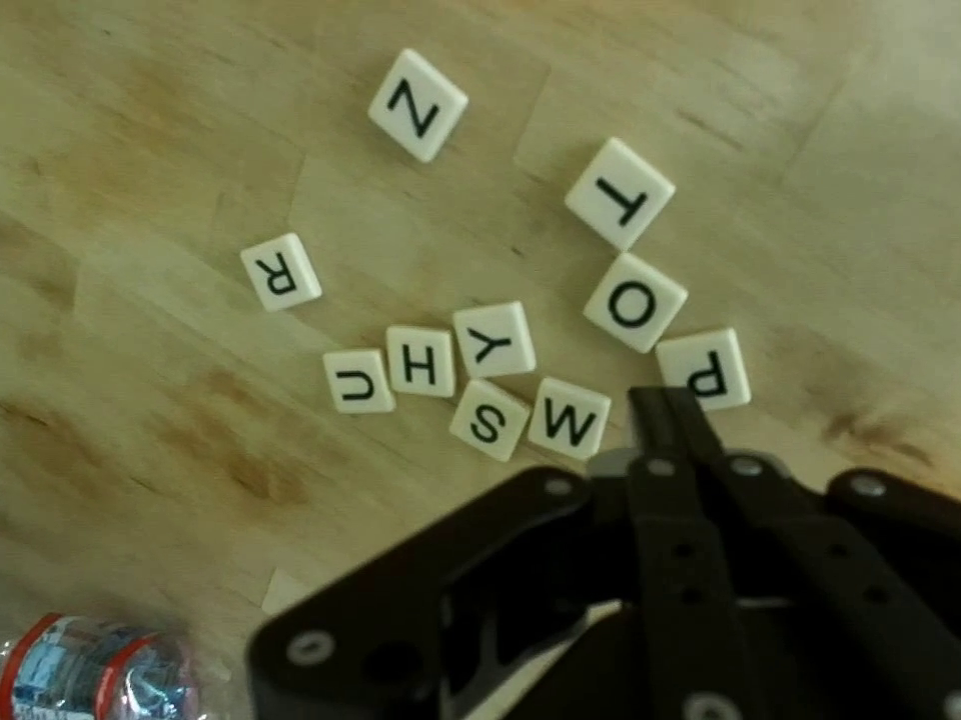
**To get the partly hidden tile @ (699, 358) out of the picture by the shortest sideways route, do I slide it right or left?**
right

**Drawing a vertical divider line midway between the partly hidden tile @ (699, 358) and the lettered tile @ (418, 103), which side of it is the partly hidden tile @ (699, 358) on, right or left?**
right

